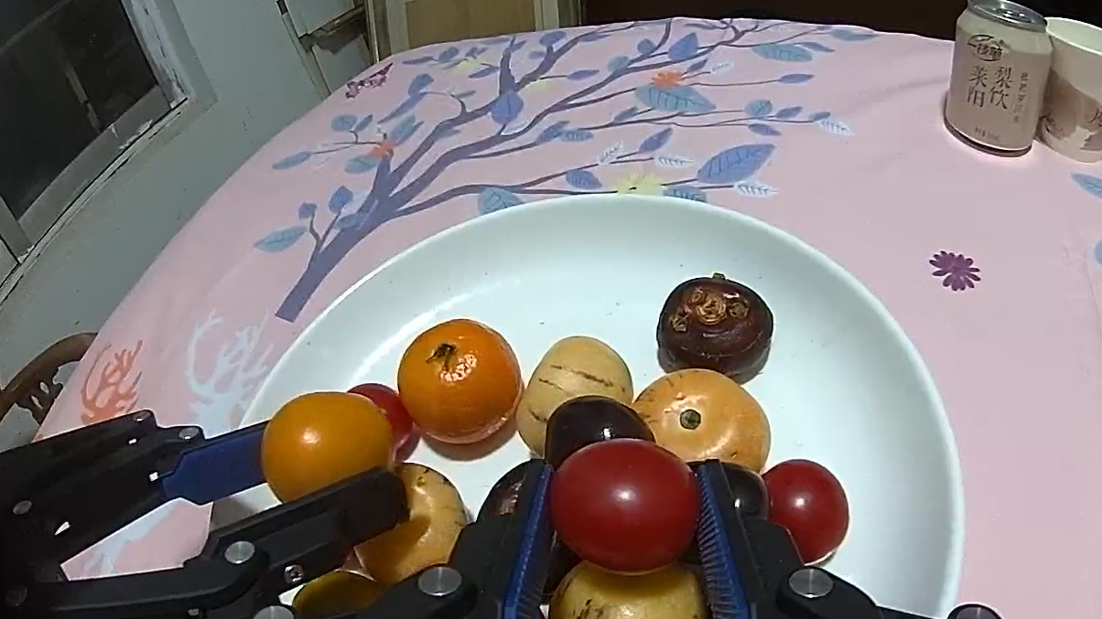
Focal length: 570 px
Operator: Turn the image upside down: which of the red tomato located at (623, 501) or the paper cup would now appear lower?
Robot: the paper cup
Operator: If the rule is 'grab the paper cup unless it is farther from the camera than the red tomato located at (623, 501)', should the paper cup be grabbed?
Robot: no
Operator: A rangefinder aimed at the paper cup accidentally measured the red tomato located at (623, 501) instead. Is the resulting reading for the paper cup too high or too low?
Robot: too low
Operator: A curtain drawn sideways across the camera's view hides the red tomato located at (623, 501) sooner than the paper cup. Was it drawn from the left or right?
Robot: left
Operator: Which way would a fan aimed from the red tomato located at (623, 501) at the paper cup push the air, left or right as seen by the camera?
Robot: right
